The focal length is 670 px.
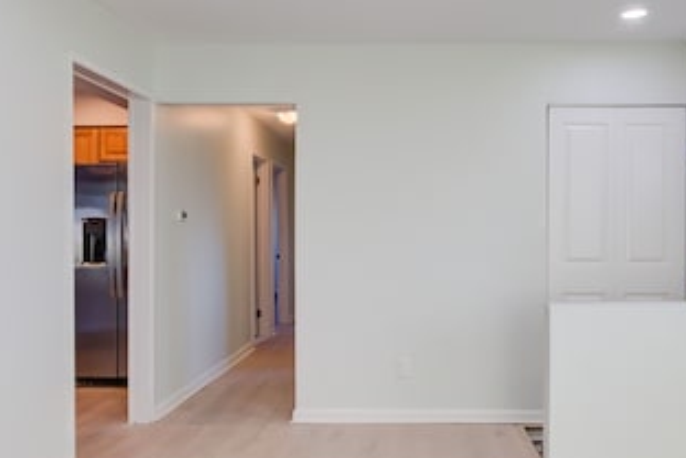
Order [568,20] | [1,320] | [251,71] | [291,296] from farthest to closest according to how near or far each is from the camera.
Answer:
1. [291,296]
2. [251,71]
3. [568,20]
4. [1,320]

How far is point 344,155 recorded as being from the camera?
4.38 m

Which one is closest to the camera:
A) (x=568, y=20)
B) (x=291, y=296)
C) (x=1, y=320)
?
(x=1, y=320)

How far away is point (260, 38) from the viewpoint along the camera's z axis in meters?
4.30

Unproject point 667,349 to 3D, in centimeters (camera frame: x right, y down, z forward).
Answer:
(150, 55, 294)

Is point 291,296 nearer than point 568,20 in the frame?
No

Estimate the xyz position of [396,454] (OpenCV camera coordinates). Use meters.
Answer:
(0.31, 1.25, 3.70)

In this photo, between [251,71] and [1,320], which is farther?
[251,71]

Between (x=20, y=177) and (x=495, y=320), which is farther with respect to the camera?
(x=495, y=320)

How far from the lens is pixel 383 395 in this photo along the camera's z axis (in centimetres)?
436

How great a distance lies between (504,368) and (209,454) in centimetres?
187

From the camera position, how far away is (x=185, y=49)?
4.49 metres

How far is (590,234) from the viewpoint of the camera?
425 centimetres

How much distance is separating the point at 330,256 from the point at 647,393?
7.02 feet

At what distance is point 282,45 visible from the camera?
4402mm

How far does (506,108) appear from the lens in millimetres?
4274

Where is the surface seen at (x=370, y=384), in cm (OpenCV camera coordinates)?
(20, 101, 436)

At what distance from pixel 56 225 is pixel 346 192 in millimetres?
1747

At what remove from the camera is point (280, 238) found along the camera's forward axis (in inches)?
343

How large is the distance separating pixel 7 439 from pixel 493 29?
325cm

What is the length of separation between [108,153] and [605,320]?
169 inches

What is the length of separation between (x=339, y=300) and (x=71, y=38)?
2138 mm

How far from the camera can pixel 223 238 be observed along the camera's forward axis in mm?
5917
